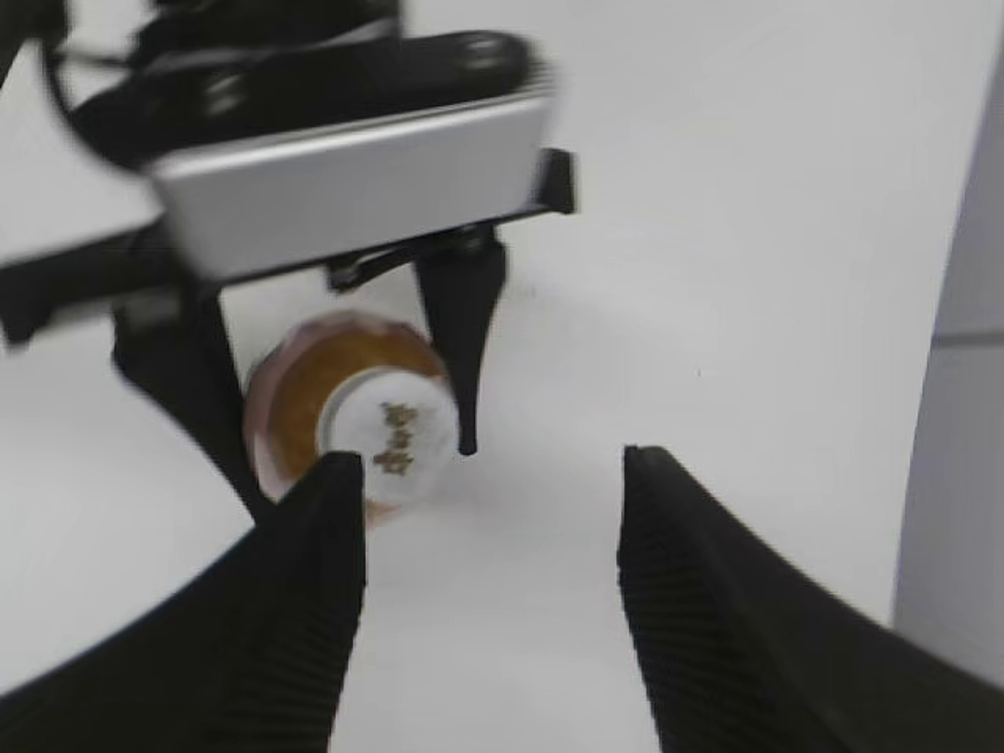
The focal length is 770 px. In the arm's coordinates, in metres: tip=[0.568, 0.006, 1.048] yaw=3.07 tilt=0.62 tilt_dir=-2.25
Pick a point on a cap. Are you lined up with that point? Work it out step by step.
Cap: at (394, 438)
Spot straight below the gripper: (392, 477)
Error right in the picture ~ 0.000 m
Error up in the picture ~ 0.008 m
Picture right, in the arm's axes = (cos(yaw), sin(yaw)) = (cos(3.07), sin(3.07)) = (-0.997, 0.072)
Picture up, in the arm's axes = (-sin(yaw), cos(yaw)) = (-0.072, -0.997)
Move = error right * picture right + error up * picture up = 0.000 * (-0.997, 0.072) + 0.008 * (-0.072, -0.997) = (-0.001, -0.008) m
New position = tip + move = (0.568, 0.006) + (-0.001, -0.008) = (0.567, -0.002) m
Distance to move = sqrt((-0.001)**2 + (-0.008)**2) = 0.008 m
Lined up (within 0.02 m)? 0.008 < 0.02, so yes
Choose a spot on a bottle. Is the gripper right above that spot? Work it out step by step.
Bottle: at (306, 394)
Spot straight below the gripper: (392, 477)
Error right in the picture ~ -0.012 m
Error up in the picture ~ 0.019 m
Picture right, in the arm's axes = (cos(yaw), sin(yaw)) = (cos(3.07), sin(3.07)) = (-0.997, 0.072)
Picture up, in the arm's axes = (-sin(yaw), cos(yaw)) = (-0.072, -0.997)
Move = error right * picture right + error up * picture up = -0.012 * (-0.997, 0.072) + 0.019 * (-0.072, -0.997) = (0.011, -0.020) m
New position = tip + move = (0.568, 0.006) + (0.011, -0.020) = (0.579, -0.014) m
Distance to move = sqrt(0.011**2 + (-0.020)**2) = 0.023 m
Lined up (within 0.02 m)? 0.023 >= 0.02, so no
